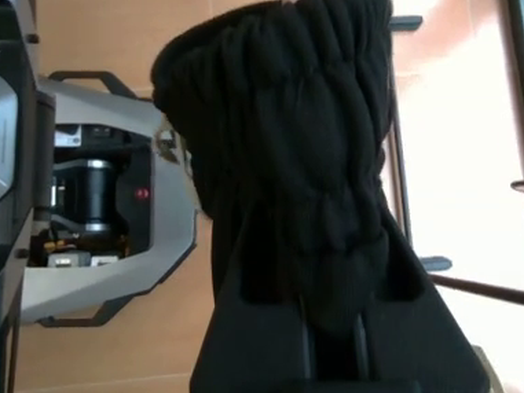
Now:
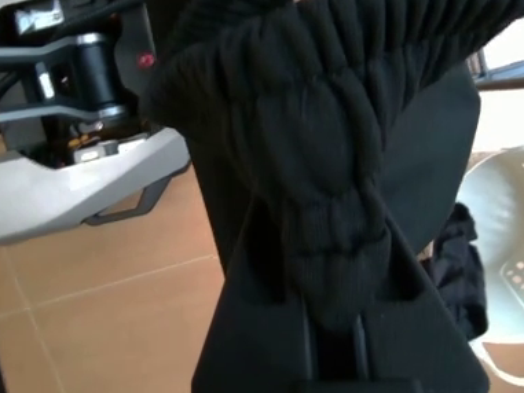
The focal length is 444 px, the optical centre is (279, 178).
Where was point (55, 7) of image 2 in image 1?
[77, 133]
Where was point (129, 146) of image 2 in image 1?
[102, 261]
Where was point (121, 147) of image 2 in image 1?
[94, 260]
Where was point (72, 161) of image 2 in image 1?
[45, 262]
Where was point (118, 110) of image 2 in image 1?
[103, 227]
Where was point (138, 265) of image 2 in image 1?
[65, 376]
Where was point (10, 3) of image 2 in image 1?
hidden
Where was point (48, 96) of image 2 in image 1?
[49, 204]
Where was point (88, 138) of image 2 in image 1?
[64, 244]
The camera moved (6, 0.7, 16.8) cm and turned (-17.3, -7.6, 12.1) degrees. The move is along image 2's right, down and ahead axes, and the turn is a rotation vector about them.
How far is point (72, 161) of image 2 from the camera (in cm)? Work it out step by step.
Match in image 1: (45, 262)
Lens distortion: small
With the camera's turn undone = (45, 262) rotated by (17.3, 7.6, -12.1) degrees = (127, 164)
Shift in x = 127 − 72 = 55 px
Pixels from centre = 127 − 279 = -152 px
Depth = (focal length × move right − pixels from centre × move ahead) / shift = (444 × 6 − (-152) × 16.8) / 55 = (2664 − (-2553.6)) / 55 = 5217.6 / 55 = 94.9 cm
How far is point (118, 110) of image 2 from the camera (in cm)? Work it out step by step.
Match in image 1: (103, 227)
Lens distortion: small
With the camera's turn undone = (103, 227) rotated by (17.3, 7.6, -12.1) degrees = (167, 122)
Shift in x = 167 − 118 = 49 px
Pixels from centre = 167 − 279 = -112 px
Depth = (focal length × move right − pixels from centre × move ahead) / shift = (444 × 6 − (-112) × 16.8) / 49 = (2664 − (-1881.6)) / 49 = 4545.6 / 49 = 92.8 cm
